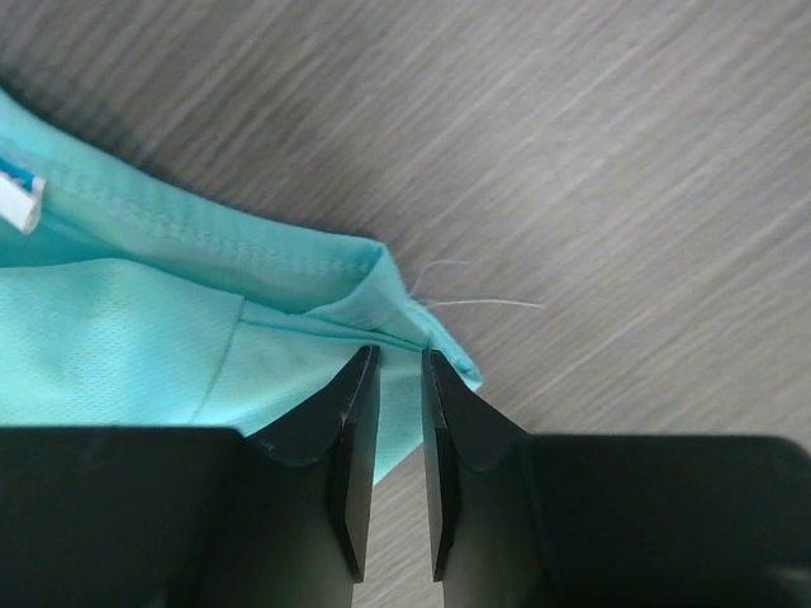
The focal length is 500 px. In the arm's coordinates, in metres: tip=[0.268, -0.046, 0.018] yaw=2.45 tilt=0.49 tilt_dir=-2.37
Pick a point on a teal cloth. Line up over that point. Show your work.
Teal cloth: at (159, 304)
Where the gripper would land: (397, 357)
Error right in the image ≈ -0.067 m
Error up in the image ≈ 0.020 m
Image right, in the arm's axes = (cos(yaw), sin(yaw)) = (cos(2.45), sin(2.45)) = (-0.770, 0.638)
Image up, in the arm's axes = (-sin(yaw), cos(yaw)) = (-0.638, -0.770)
Move = error right × image right + error up × image up = -0.067 × (-0.770, 0.638) + 0.020 × (-0.638, -0.770) = (0.039, -0.058) m
Goal = tip + move = (0.268, -0.046) + (0.039, -0.058) = (0.307, -0.104) m
Length of the move = √(0.039² + (-0.058)²) = 0.070 m
Lined up before the move (within 0.02 m)? 0.070 ≥ 0.02, so no
